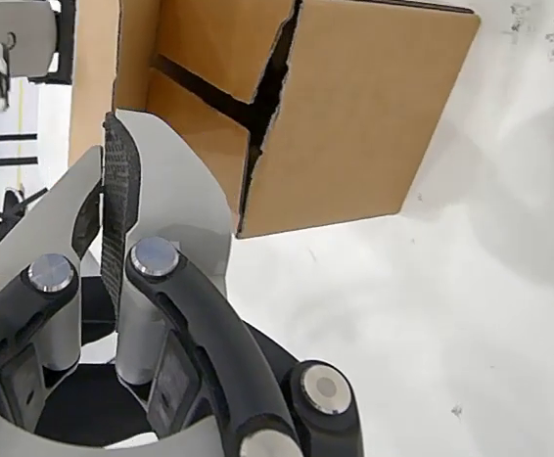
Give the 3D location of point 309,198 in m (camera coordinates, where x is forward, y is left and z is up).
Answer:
(0.173, -0.009, 0.010)

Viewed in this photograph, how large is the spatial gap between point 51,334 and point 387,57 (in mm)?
130

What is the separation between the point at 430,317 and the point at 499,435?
0.043 metres

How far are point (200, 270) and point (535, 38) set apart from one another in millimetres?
140

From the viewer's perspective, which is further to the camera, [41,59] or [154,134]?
[41,59]

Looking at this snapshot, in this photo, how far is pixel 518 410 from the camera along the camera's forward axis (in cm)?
19.5

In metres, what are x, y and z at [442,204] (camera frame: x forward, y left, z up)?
(0.201, -0.058, 0.009)

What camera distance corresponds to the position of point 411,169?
20.2 centimetres

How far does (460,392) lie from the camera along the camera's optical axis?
0.210 m

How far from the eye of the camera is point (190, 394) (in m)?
0.078

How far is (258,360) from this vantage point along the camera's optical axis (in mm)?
76

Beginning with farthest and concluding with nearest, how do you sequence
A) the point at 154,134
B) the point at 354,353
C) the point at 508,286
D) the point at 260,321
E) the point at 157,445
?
the point at 260,321, the point at 354,353, the point at 508,286, the point at 154,134, the point at 157,445

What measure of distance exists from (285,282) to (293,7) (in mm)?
172

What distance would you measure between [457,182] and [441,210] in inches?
0.50

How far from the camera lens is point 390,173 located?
0.637ft

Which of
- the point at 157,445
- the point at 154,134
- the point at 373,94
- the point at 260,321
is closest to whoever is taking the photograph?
the point at 157,445

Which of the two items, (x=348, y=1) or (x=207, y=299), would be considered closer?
(x=207, y=299)

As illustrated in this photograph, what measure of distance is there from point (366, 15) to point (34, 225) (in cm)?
11.2

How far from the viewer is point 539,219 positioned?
7.00 inches

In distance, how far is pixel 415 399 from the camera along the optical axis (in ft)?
0.742

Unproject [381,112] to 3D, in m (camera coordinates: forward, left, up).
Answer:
(0.171, -0.033, 0.038)

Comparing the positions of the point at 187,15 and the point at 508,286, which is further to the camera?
the point at 508,286

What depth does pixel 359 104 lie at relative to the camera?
0.162 meters
